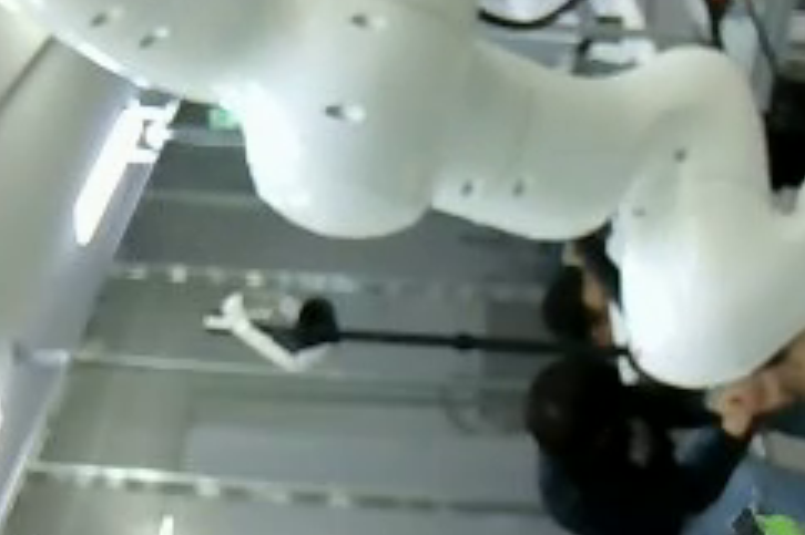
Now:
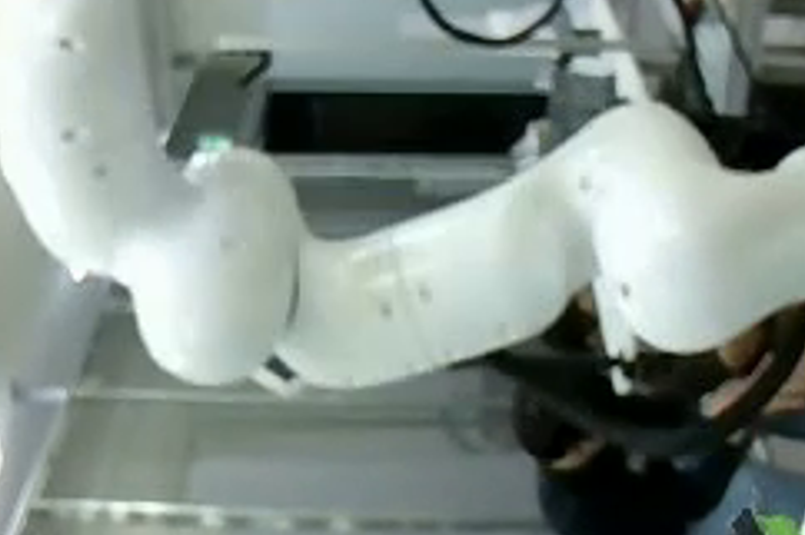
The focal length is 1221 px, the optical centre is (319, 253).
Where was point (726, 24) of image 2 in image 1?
[753, 18]
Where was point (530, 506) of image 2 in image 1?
[529, 491]
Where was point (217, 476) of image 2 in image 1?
[215, 446]
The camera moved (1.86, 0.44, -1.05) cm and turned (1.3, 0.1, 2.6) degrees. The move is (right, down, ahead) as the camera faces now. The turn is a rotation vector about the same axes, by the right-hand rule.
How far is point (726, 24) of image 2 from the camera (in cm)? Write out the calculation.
Same point in image 1: (753, 18)
Lens distortion: too large to triangulate
Depth by eye ≈ 186.0 cm
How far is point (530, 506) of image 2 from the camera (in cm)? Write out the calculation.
Same point in image 1: (529, 491)
Lens distortion: small
Without the rotation = (529, 491) rotated by (-1.3, -0.1, -2.6) degrees = (539, 510)
Shift in x = 539 - 530 = 9 px, too small to triangulate
Depth by eye ≈ 409.1 cm
